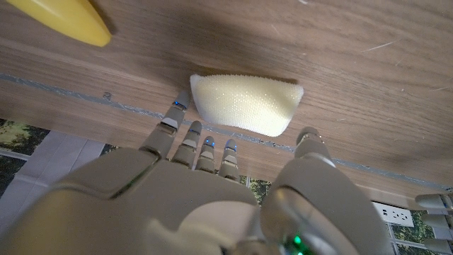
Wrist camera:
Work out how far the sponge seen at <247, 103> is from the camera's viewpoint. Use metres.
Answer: 0.156
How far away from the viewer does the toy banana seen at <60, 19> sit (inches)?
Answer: 4.1
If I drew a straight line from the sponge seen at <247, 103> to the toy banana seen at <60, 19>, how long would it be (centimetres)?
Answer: 14.6
